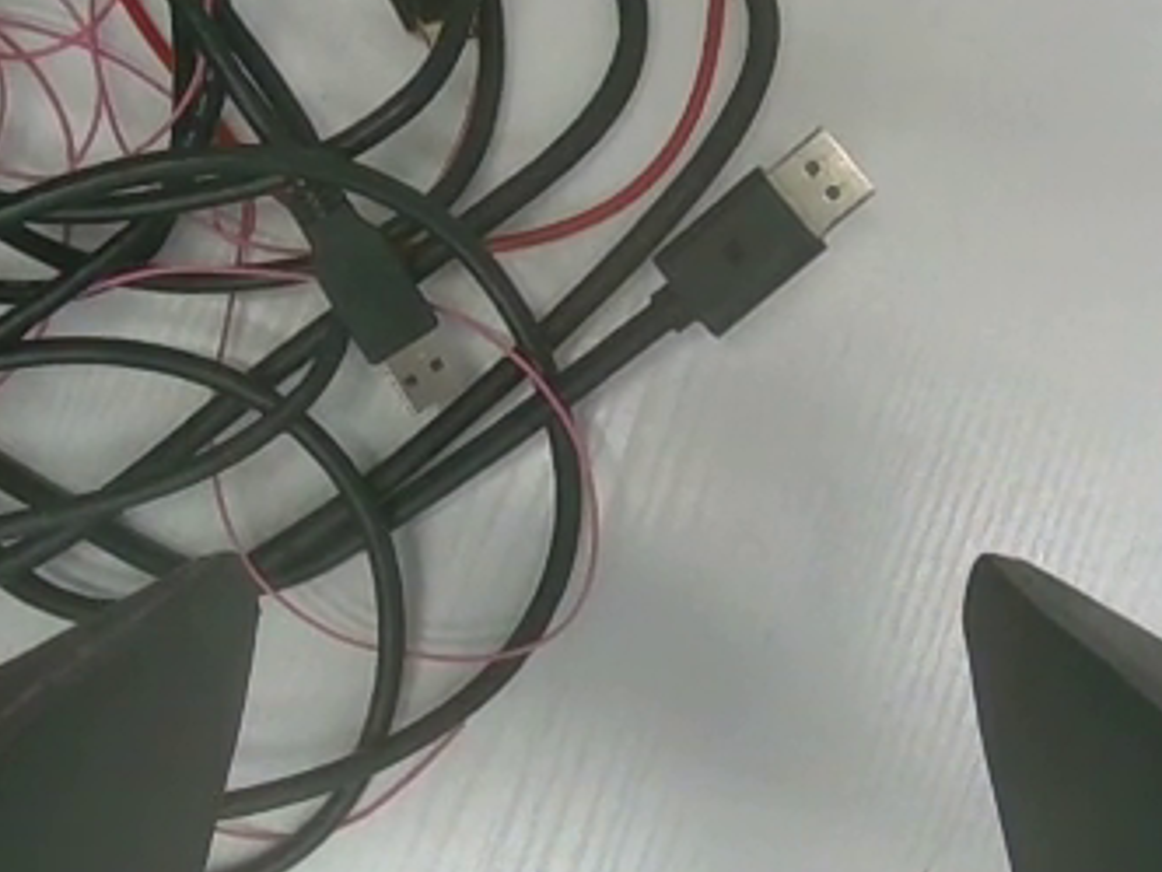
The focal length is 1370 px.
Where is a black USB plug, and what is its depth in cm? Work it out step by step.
Pixel: (757, 236)
Opposite edges: (679, 304), (849, 158)
Apparent size = √((849 − 679)² + (304 − 158)²) = 224 px
Real size ≈ 4.1 cm
Distance from the camera = focal length × real size / apparent size = 1370 × 4.1 / 224 = 25.1 cm
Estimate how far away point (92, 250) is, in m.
0.29
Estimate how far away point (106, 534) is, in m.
0.29
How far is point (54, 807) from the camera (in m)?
0.10
